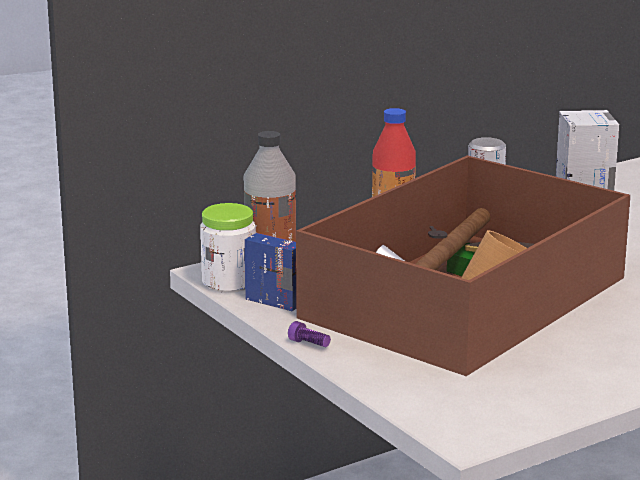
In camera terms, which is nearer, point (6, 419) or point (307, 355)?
point (307, 355)

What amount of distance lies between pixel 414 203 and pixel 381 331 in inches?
11.23

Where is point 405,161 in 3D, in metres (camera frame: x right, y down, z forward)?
(0.119, -0.109, 2.133)

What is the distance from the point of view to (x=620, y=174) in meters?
2.475

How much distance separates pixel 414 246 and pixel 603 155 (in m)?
0.286

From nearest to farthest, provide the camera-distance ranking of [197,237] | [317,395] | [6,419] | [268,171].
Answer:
[268,171]
[197,237]
[317,395]
[6,419]

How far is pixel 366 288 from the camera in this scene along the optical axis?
1866mm

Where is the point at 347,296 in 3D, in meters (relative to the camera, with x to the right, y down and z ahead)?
(0.034, 0.069, 1.890)

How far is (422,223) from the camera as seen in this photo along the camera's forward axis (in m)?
2.128

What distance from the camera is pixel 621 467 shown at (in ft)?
9.324

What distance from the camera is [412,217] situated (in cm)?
210.4

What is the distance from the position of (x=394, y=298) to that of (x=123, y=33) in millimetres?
720

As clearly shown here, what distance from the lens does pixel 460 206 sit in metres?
2.196

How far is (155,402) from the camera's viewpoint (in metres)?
2.563

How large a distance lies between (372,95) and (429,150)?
174 millimetres

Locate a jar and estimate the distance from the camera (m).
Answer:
(225, 246), 2.003 m

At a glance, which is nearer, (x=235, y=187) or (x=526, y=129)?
(x=235, y=187)

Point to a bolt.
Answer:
[307,334]

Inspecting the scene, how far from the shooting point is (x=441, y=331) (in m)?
1.810
